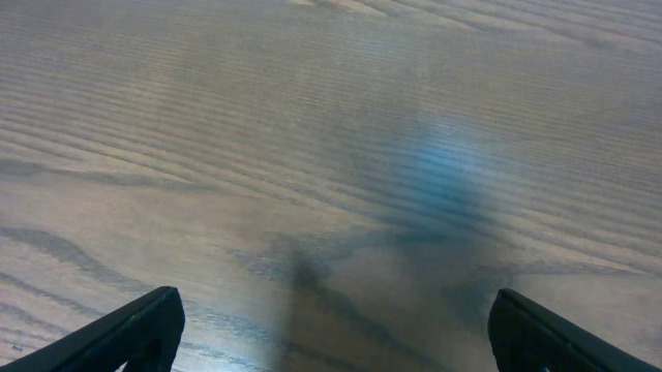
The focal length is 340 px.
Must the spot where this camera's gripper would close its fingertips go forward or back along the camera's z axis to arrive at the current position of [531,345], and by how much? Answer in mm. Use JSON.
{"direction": "back", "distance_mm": 19}

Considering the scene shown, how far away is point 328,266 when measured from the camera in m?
0.189

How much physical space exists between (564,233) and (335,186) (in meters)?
0.138

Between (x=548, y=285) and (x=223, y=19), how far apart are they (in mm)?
301

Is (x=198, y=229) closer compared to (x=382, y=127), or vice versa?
(x=198, y=229)

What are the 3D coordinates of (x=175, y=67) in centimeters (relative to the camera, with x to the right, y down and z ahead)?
(-12.0, -9.1, 25.4)

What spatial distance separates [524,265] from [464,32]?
18.7 cm

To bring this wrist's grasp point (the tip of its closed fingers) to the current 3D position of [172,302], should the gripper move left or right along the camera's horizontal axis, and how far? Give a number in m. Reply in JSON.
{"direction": "left", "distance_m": 0.043}

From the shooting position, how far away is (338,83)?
246 mm

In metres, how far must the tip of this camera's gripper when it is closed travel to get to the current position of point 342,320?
0.089

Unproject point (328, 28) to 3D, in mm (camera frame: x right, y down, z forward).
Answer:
(-4, -128, 271)

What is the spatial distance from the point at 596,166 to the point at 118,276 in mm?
299

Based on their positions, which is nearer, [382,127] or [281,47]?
[382,127]

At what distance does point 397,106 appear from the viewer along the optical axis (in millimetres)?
237

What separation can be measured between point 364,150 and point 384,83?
0.060m

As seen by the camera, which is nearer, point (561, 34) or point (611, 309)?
point (611, 309)

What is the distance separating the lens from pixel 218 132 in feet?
0.749

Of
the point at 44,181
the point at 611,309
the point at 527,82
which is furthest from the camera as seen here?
the point at 527,82

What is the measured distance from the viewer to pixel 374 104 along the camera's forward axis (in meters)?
0.238

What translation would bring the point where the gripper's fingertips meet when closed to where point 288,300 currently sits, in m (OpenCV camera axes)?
(-0.023, 0.028, 0.086)

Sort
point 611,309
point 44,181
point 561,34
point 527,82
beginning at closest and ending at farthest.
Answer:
point 611,309 → point 44,181 → point 527,82 → point 561,34

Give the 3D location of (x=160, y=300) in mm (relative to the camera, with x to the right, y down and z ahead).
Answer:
(-44, 29, 85)

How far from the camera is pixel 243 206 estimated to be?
0.672ft

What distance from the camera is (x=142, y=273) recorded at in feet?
0.617

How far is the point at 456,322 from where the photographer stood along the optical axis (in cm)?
17.6

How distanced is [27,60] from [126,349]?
30.1cm

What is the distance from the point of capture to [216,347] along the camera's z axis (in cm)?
17.1
